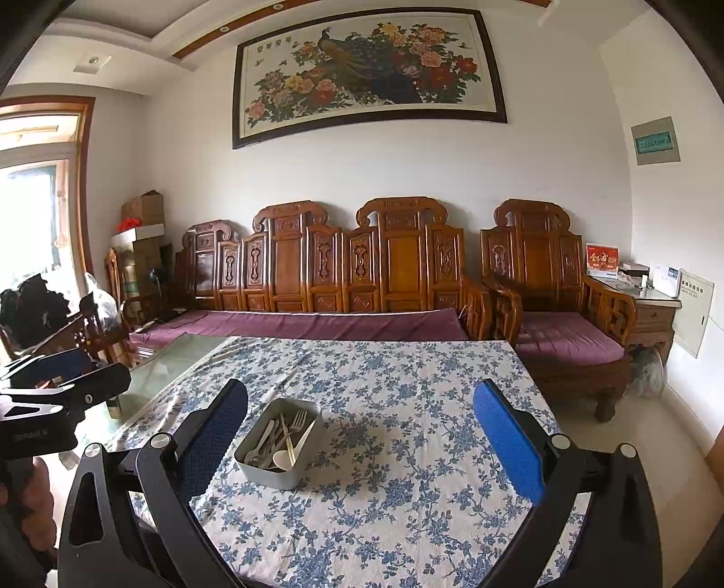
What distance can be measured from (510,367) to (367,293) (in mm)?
990

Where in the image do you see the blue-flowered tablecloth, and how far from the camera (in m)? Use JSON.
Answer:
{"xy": [407, 407], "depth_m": 0.616}

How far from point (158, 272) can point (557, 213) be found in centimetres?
265.9

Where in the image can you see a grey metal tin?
(254, 465)

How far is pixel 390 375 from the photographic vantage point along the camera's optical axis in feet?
2.469

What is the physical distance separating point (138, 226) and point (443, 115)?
2.283 metres

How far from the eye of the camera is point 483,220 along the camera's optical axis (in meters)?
1.457

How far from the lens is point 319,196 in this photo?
5.279ft

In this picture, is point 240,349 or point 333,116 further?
point 333,116

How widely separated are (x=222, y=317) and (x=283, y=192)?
89.2 centimetres

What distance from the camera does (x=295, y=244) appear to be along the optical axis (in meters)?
1.653

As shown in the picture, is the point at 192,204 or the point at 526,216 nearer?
the point at 526,216

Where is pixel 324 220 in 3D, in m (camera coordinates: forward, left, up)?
(1.604, 0.216, 0.510)

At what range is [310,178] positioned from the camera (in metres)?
1.585

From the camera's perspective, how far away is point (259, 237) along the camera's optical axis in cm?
170.2

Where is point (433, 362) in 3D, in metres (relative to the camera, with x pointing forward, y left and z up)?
(0.802, -0.217, -0.170)

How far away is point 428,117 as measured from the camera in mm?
1326

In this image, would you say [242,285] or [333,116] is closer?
[333,116]

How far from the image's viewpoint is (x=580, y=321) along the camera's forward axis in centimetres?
114.9
